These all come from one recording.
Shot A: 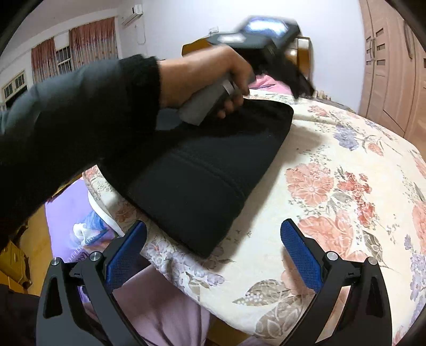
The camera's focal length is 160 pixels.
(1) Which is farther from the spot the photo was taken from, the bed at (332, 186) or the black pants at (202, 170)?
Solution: The bed.
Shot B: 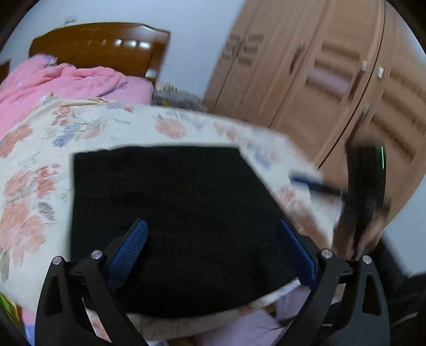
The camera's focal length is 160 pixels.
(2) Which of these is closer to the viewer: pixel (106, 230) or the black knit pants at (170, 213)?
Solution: Pixel (106, 230).
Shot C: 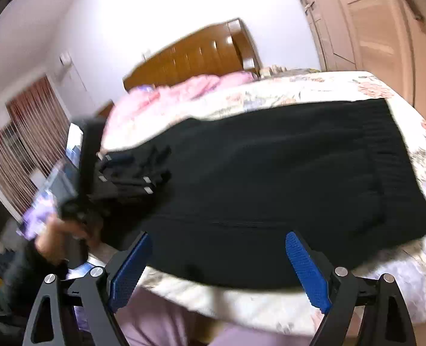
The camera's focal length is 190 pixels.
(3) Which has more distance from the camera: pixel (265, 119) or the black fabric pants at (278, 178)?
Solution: Pixel (265, 119).
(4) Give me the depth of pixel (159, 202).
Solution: Approximately 22.8 cm.
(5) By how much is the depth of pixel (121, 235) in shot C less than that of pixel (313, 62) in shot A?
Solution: 95.0 cm.
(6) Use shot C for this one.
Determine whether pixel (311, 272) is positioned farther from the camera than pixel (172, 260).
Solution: No.
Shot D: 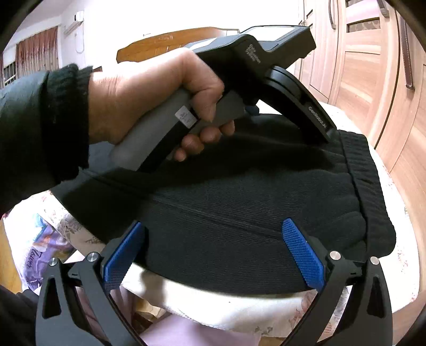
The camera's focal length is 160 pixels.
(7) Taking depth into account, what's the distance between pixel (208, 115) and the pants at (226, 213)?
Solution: Approximately 7.4 cm.
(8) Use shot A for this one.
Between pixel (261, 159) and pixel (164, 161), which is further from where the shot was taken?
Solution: Pixel (261, 159).
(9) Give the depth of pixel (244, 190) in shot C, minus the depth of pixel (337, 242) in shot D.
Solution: 8.9 cm.
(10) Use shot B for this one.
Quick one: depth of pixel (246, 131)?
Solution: Approximately 60.0 cm.
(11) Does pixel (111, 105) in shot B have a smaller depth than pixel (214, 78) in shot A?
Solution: No.
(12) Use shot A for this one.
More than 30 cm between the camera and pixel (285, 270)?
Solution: No.
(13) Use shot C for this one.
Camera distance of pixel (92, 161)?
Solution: Approximately 17.9 cm.
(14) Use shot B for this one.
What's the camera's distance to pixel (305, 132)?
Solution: Approximately 68.4 cm.
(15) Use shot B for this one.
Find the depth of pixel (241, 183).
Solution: Approximately 31.0 cm.
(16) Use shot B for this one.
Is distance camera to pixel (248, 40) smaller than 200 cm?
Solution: Yes.
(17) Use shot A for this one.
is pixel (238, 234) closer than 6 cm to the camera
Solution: No.
